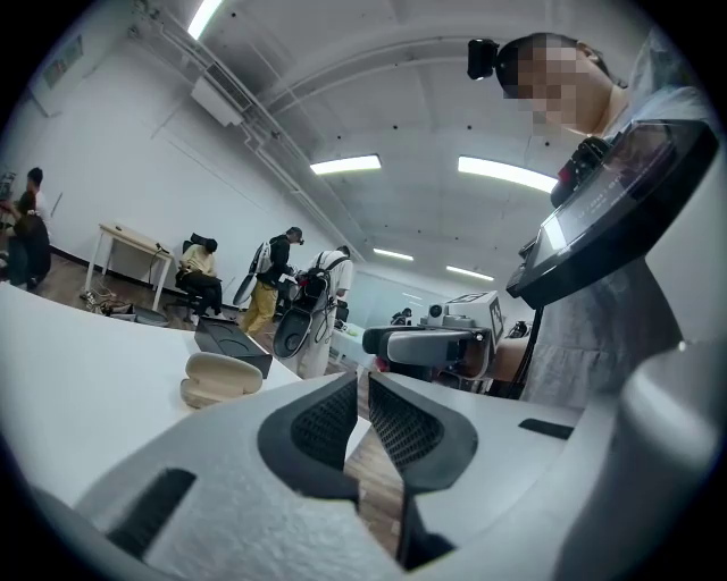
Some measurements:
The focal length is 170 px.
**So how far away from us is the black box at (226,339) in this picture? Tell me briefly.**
Around 39 centimeters.

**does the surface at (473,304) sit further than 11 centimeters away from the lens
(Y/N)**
Y.

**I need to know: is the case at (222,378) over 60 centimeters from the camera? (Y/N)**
N.

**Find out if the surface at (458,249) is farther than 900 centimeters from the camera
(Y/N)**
N.

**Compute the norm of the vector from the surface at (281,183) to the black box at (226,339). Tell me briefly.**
Roughly 398 centimeters.

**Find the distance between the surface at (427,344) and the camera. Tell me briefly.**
It's about 14 centimeters away.

